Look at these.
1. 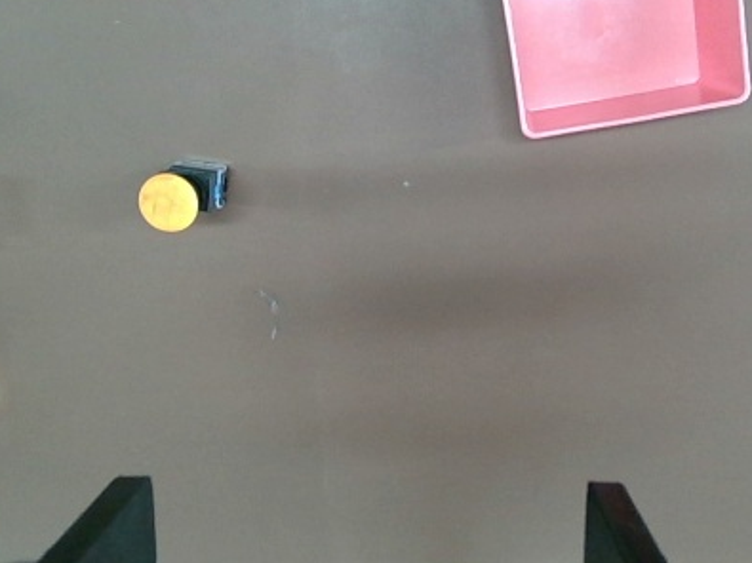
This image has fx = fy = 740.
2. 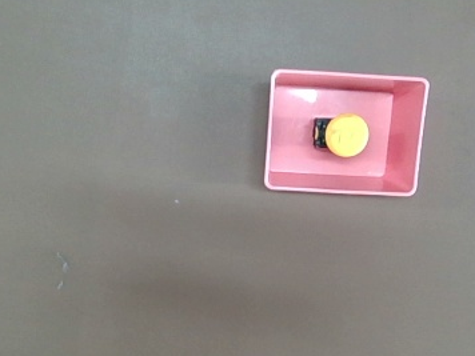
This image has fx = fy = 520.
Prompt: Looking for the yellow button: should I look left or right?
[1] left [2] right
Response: 2

